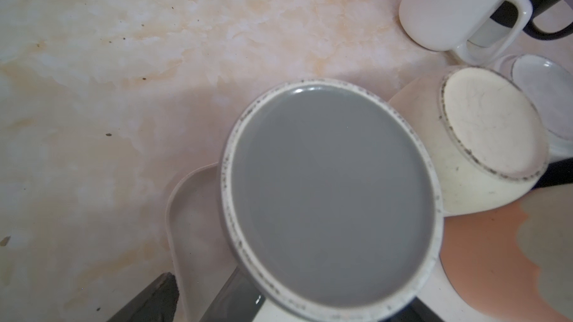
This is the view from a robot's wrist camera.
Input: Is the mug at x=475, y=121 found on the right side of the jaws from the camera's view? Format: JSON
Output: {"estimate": true}
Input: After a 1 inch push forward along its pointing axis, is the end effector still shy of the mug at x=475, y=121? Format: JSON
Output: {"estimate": true}
